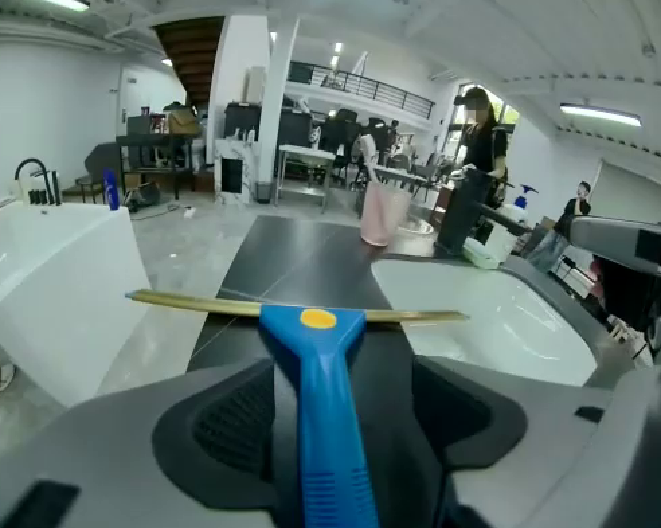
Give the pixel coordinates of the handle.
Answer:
[327, 444]

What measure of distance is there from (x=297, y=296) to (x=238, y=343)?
8.5 centimetres

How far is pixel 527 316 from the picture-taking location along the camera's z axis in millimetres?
278

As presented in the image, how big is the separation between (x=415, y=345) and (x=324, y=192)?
292.9 centimetres

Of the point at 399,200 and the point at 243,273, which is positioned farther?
the point at 399,200

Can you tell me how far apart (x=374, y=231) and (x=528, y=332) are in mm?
325

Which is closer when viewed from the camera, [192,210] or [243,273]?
[243,273]

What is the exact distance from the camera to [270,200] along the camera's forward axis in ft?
9.911

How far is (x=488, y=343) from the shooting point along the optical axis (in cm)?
21.8

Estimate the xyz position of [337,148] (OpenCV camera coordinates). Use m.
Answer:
(0.097, -1.796, 2.915)

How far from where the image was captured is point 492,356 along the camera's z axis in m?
0.201

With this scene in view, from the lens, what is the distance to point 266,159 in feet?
8.984

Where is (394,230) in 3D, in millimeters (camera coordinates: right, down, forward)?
(118, -63, 366)

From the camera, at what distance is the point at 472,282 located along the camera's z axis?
33.8 centimetres

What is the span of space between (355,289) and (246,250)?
16.4 cm

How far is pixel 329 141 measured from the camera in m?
2.891

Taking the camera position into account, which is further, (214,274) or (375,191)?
(214,274)

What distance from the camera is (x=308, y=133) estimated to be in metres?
2.866
